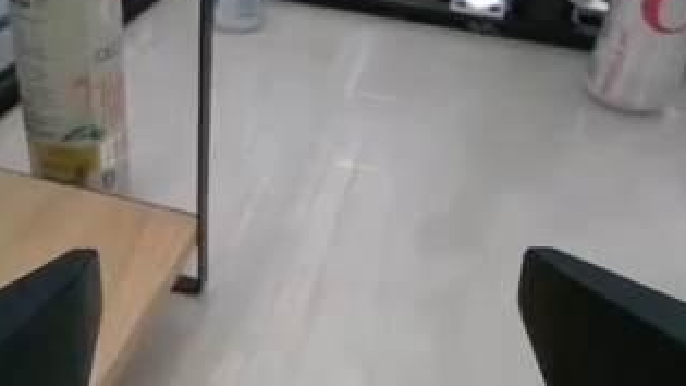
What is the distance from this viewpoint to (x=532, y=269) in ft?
0.36

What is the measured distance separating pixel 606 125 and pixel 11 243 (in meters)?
0.45

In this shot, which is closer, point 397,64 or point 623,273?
point 623,273

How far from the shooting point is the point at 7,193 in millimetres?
332

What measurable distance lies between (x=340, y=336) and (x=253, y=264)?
0.222 feet

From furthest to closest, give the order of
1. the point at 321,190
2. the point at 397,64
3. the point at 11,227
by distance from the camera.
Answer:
the point at 397,64
the point at 321,190
the point at 11,227

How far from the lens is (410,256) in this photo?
41.4 centimetres

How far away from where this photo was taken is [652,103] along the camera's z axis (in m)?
0.59

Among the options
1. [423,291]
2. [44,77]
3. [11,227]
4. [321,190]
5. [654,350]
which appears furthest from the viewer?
[321,190]

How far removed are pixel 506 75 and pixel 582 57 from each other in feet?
0.32

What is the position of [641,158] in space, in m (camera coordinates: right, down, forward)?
(0.212, -0.026, 0.541)

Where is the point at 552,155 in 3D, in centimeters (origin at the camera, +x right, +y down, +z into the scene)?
(14.7, -2.7, 52.9)

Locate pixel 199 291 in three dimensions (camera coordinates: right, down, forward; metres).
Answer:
(-0.076, 0.051, 0.365)

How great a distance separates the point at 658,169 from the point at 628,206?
62mm

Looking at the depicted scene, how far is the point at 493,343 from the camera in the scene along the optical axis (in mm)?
365

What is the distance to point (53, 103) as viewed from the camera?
1.192 feet

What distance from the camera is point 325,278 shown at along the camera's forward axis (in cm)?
38.8

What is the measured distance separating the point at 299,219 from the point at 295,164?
2.36 inches

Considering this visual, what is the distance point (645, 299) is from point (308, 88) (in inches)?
19.63

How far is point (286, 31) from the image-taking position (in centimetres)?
66.7

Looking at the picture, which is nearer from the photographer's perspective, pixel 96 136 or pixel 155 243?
pixel 155 243

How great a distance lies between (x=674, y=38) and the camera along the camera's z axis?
55.3 centimetres
